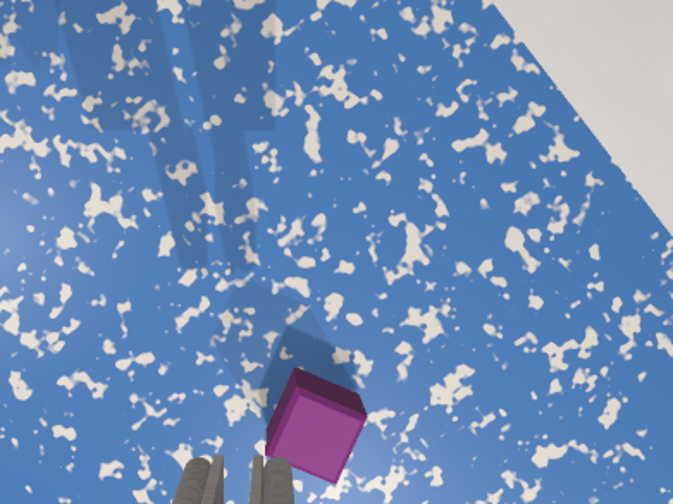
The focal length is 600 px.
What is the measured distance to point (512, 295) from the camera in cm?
17.9

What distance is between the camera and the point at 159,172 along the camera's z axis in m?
0.165

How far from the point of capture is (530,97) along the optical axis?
0.173 m

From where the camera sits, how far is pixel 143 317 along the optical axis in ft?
0.553

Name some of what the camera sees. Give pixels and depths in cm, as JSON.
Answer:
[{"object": "block", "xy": [315, 425], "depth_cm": 15.6}]

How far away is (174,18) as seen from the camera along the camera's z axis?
16.1 cm

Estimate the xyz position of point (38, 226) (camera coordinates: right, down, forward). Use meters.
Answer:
(-0.085, -0.007, 0.163)

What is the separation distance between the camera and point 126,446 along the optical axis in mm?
172

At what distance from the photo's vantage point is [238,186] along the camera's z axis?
0.167 m

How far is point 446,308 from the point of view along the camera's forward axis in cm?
17.7
